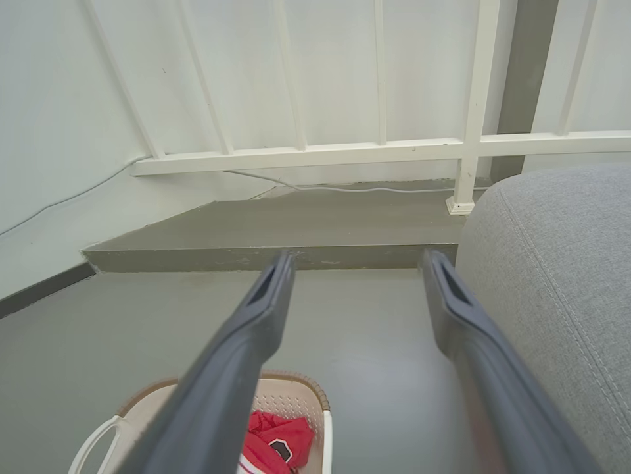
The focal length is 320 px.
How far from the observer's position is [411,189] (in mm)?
947

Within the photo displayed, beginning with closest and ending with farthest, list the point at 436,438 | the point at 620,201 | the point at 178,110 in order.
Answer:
1. the point at 620,201
2. the point at 436,438
3. the point at 178,110

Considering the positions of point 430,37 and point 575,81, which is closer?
point 575,81

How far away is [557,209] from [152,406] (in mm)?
566

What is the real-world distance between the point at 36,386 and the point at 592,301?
93.3 centimetres

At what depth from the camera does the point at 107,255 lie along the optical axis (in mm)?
918

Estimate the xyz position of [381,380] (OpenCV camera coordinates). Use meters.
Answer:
(0.117, 0.252, 0.557)

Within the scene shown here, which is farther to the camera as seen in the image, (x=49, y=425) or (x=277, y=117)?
(x=277, y=117)

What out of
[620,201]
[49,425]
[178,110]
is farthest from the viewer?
[178,110]

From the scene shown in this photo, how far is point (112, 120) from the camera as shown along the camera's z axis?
82.7cm

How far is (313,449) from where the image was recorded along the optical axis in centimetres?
44.9

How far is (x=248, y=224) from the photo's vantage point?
0.92m

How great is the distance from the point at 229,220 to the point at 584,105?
946mm

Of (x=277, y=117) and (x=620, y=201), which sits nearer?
(x=620, y=201)

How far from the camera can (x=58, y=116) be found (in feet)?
2.51

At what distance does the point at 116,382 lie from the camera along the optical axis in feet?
2.13

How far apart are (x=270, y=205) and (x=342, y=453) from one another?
0.69 meters

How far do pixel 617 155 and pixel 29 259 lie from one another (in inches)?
59.66

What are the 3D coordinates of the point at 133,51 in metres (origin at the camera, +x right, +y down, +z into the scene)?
(-0.434, -0.443, 0.786)

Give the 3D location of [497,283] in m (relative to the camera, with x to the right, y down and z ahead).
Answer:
(0.201, 0.052, 0.337)

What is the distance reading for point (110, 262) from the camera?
3.056ft

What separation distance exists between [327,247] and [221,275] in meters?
0.30

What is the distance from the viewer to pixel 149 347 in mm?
709
